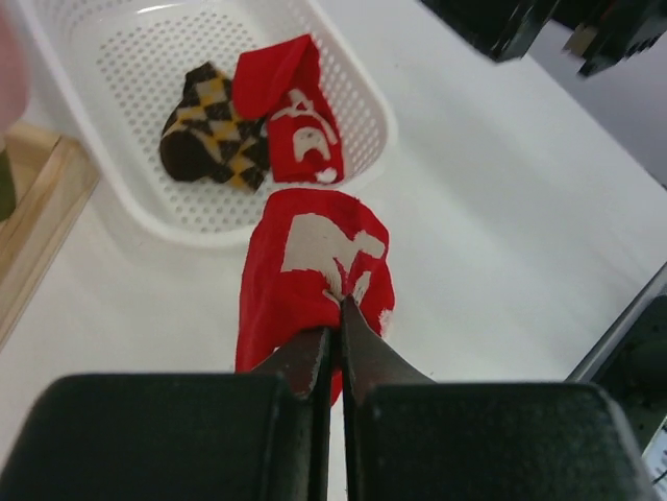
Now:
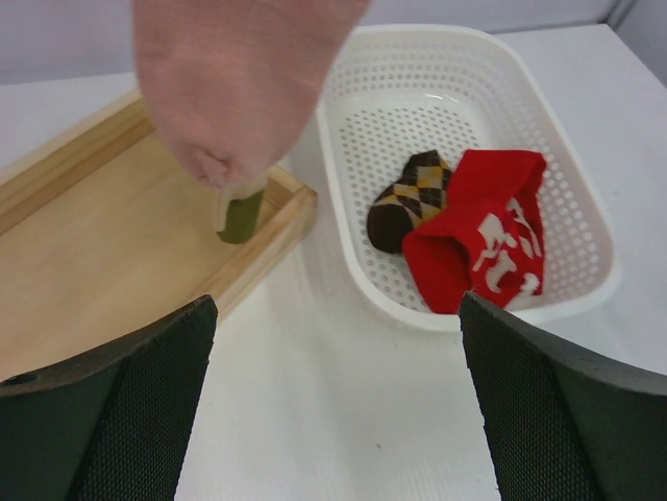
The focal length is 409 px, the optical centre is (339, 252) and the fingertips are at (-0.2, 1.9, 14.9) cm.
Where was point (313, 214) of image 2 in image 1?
[87, 165]
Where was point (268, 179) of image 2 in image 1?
[6, 140]
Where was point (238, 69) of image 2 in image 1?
out of view
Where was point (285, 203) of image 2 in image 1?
[44, 162]
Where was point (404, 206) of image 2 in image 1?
[191, 129]
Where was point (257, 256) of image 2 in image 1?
[30, 230]
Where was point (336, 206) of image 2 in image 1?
[96, 149]
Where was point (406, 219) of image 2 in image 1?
[196, 143]
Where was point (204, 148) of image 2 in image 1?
out of view
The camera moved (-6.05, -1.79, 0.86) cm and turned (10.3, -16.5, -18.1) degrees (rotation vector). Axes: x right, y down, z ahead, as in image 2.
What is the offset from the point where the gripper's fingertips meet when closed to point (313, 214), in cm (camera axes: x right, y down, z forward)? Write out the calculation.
Match in image 1: (87, 165)
Lens distortion: small
Corrected for the turn = (87, 165) rotated by (-10.3, 16.5, 18.1) degrees = (254, 198)
Disparity in x = 254 - 313 = -59 px
Pixels from centre = 254 - 339 = -85 px
Depth = (focal length × move right - pixels from centre × move ahead) / disparity = (409 × (-6.05) - (-85) × 0.86) / (-59) = (-2474.45 - (-73.1)) / (-59) = -2401.35 / (-59) = 40.7 cm
Right of the camera = (x - centre x) × depth / focal length = (313 - 339) × 40.7 / 409 = -2.6 cm
Down from the camera = (y - centre y) × depth / focal length = (214 - 252) × 40.7 / 409 = -3.8 cm
Offset = (right, down, depth) - fingertips = (-2.6, -3.8, 40.7) - (-0.2, 1.9, 14.9) = (-2.4, -5.7, 25.8) cm
Between the fingers? no
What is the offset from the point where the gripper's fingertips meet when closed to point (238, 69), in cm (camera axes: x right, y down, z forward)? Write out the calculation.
Match in image 1: out of view, so can't triangulate
Depth ≈ 16.3 cm
Right of the camera = (x - centre x) × depth / focal length = (238 - 339) × 16.3 / 409 = -4.0 cm
Down from the camera = (y - centre y) × depth / focal length = (69 - 252) × 16.3 / 409 = -7.3 cm
Offset = (right, down, depth) - fingertips = (-4.0, -7.3, 16.3) - (-0.2, 1.9, 14.9) = (-3.8, -9.2, 1.4) cm
Between the fingers? no
